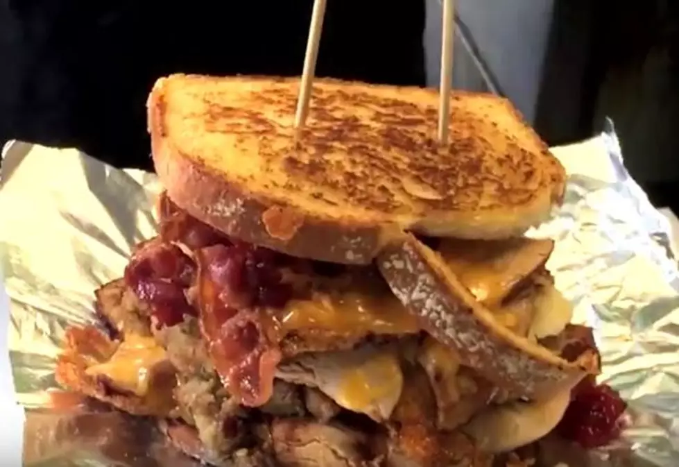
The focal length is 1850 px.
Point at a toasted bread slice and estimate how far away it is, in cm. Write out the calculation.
Location: (345, 165)
Endpoints: (155, 148), (564, 182)
Apparent size = √((564 - 155)² + (182 - 148)²) = 410 px
Physical size ≈ 13.1 cm
Distance = focal length × physical size / apparent size = 1850 × 13.1 / 410 = 59.1 cm
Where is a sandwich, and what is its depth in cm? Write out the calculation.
Location: (343, 282)
Endpoints: (131, 261), (589, 332)
Apparent size = √((589 - 131)² + (332 - 261)²) = 463 px
Physical size ≈ 14.3 cm
Distance = focal length × physical size / apparent size = 1850 × 14.3 / 463 = 57.1 cm
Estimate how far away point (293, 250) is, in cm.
54.9
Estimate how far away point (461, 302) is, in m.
0.543
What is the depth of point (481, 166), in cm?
60.6
